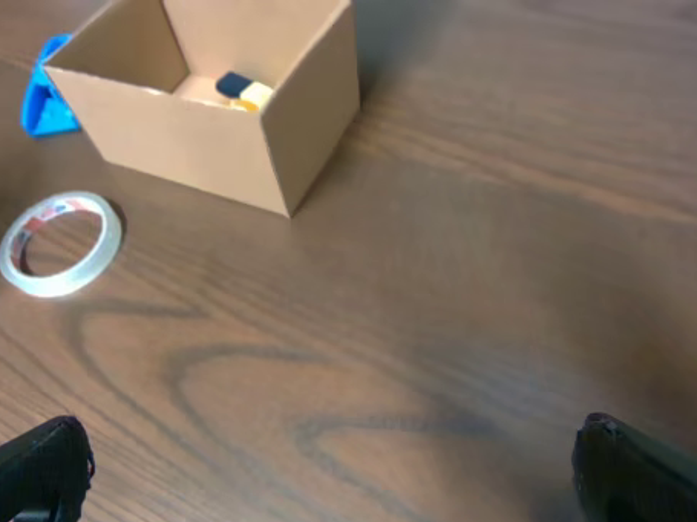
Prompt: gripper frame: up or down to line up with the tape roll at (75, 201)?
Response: Down

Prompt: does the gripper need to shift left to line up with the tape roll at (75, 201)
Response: Yes

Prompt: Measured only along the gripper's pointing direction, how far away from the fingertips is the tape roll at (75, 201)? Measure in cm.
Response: ~31.8cm

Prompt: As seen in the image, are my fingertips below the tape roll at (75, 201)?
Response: Yes

